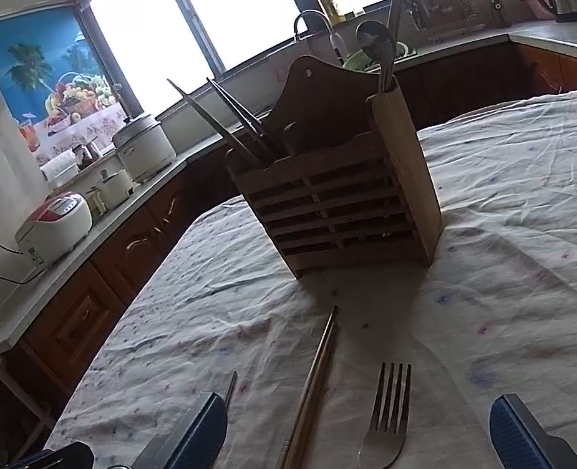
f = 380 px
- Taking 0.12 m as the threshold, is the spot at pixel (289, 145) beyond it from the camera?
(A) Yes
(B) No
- A
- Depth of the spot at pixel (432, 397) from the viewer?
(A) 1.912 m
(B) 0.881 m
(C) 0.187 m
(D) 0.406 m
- C
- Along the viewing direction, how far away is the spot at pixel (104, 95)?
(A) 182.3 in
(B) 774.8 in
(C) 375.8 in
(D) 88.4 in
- D
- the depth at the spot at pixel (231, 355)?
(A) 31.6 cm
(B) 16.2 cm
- A
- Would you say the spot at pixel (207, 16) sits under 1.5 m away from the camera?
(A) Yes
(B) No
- B
